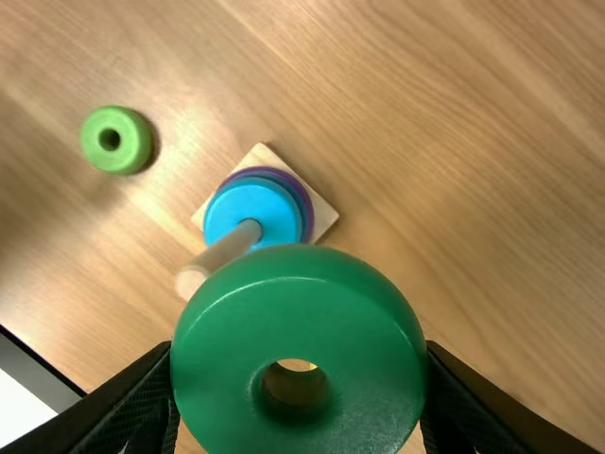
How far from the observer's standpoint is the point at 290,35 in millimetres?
280

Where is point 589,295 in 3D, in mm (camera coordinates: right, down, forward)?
(246, 56, 305)

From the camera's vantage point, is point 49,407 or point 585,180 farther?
point 49,407

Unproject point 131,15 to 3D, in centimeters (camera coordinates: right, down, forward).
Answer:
(-12.8, -16.6, 28.3)

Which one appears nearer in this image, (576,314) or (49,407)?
(576,314)

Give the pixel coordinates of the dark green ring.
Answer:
(218, 331)

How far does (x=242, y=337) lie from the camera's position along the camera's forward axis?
83 millimetres

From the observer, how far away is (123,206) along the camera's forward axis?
31.0cm

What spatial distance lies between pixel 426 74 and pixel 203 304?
10.56 inches

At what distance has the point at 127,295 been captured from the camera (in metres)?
0.324

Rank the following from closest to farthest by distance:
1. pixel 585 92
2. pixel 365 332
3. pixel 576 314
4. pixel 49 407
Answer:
pixel 365 332 → pixel 585 92 → pixel 576 314 → pixel 49 407

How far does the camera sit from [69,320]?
13.02 inches

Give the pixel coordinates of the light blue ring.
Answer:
(248, 211)

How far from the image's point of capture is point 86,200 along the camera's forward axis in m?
0.311

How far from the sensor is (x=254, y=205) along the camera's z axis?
0.739 feet

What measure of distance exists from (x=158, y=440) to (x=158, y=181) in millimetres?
253

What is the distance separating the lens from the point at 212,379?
0.086 m

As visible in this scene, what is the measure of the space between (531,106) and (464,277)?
14.4cm

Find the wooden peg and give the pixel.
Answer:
(225,253)

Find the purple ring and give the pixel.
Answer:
(307,216)

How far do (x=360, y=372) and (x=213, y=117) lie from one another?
0.840 feet
